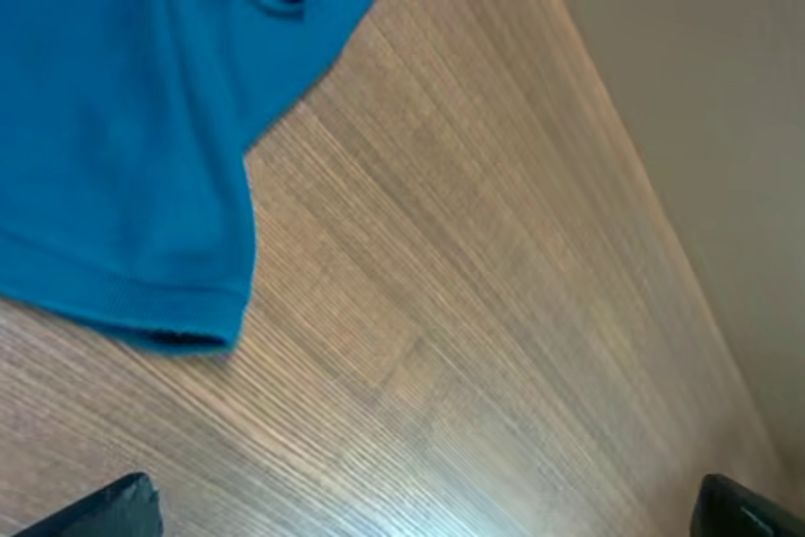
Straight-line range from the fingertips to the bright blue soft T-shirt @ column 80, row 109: 18 centimeters.
